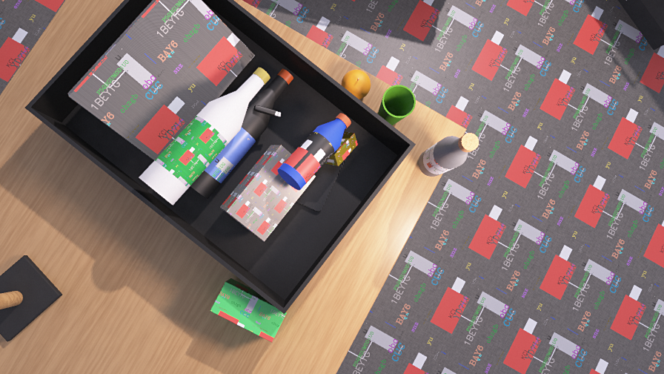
the camera and the point at column 417, row 44 less than 110 centimetres apart? (yes/no) -> no
Which object has the greater depth, the point at column 359, row 189 or the point at column 95, row 102? -> the point at column 359, row 189
Say the depth of the bottle at column 201, row 140. -> approx. 86.0 centimetres
Is the separation between the box at column 162, row 73 and the camera under 200 centimetres? (yes/no) -> yes
I want to know how far the point at column 95, row 102 is from the box at column 162, row 73. -> approx. 12.9 centimetres
Which is the more faraway one, the point at column 290, row 180 or the point at column 293, row 41? -> the point at column 293, row 41
